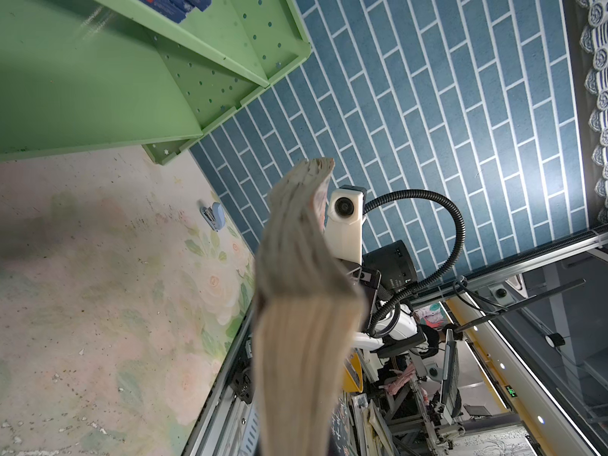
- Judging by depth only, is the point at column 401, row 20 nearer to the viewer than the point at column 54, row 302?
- No.
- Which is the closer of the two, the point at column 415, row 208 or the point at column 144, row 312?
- The point at column 144, row 312.
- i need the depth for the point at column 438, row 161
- 26.6 inches.
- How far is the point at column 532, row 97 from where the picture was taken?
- 24.0 inches.
